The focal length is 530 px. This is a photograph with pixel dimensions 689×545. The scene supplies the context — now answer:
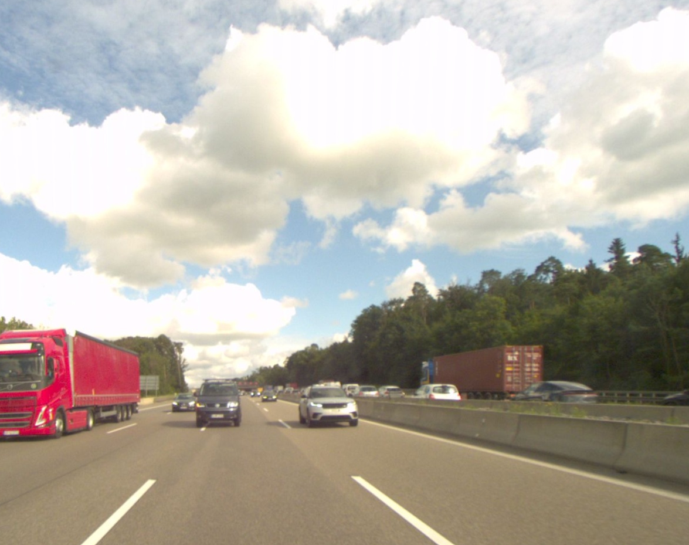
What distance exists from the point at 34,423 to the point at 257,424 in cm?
1025

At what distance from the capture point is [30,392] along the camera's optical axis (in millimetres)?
15714

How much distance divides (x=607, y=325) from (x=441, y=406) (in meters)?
55.9

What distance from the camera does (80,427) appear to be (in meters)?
18.8

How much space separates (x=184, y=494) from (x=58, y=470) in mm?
4507

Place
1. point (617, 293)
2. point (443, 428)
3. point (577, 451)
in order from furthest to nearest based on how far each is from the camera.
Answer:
point (617, 293), point (443, 428), point (577, 451)

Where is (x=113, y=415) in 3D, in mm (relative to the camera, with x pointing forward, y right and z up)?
(24132, -11539, -6891)

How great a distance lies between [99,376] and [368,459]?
1538 centimetres

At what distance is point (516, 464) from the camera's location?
11.0 metres

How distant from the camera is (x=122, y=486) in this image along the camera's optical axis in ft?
27.5

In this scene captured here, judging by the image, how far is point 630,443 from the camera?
9592mm

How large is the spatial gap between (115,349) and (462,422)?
17581mm

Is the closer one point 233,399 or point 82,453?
point 82,453

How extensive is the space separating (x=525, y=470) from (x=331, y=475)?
11.9ft

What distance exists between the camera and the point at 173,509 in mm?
6755

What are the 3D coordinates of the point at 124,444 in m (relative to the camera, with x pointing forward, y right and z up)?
(15.06, -6.90, -5.26)

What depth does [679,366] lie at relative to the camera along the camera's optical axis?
7069 centimetres

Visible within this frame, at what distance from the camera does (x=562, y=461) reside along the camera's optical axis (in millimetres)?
10944

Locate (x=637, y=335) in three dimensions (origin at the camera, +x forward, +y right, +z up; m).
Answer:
(71.12, 33.23, -8.38)

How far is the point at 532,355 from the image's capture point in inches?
1406

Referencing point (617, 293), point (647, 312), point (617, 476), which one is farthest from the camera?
point (617, 293)

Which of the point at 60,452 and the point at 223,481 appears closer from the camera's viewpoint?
the point at 223,481
